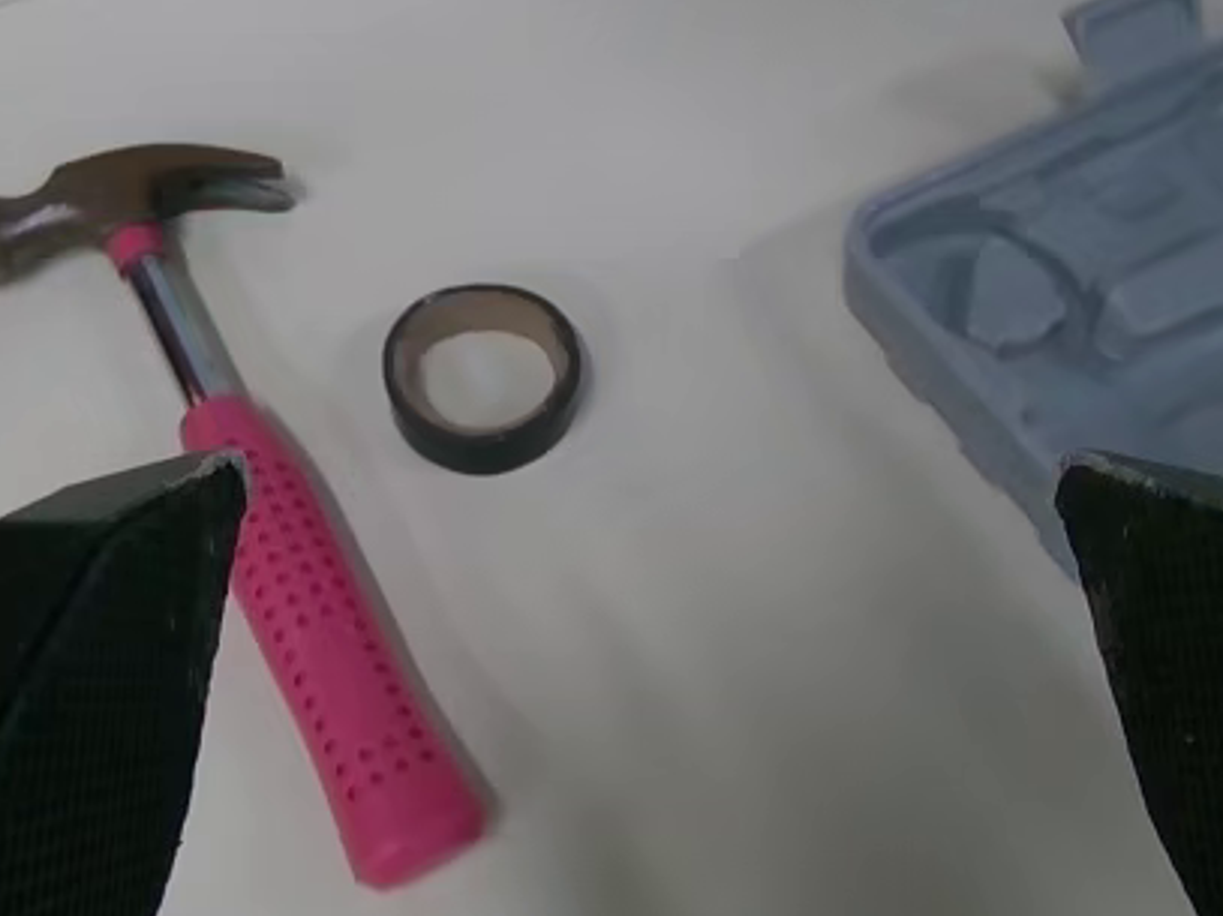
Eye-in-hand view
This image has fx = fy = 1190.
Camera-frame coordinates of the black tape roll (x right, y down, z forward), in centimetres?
-2.2, -1.9, 26.1
